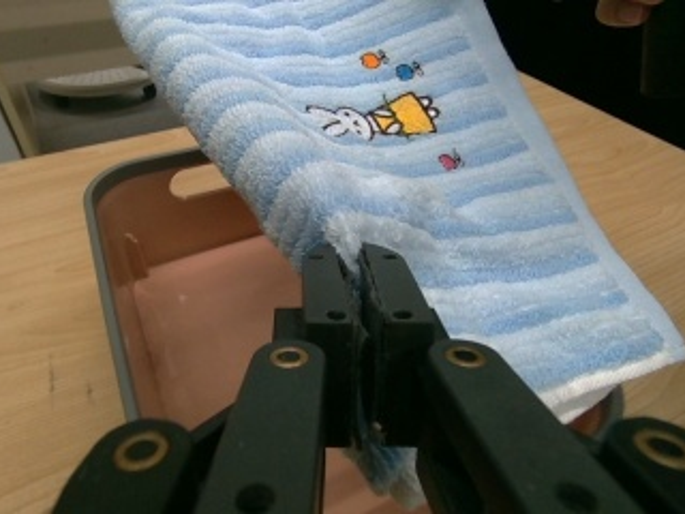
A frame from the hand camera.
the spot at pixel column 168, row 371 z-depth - 28.0 centimetres
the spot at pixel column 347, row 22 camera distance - 20.7 centimetres
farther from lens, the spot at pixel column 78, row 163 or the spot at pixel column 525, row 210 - the spot at pixel column 78, row 163
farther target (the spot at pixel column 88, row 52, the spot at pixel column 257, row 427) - the spot at pixel column 88, row 52
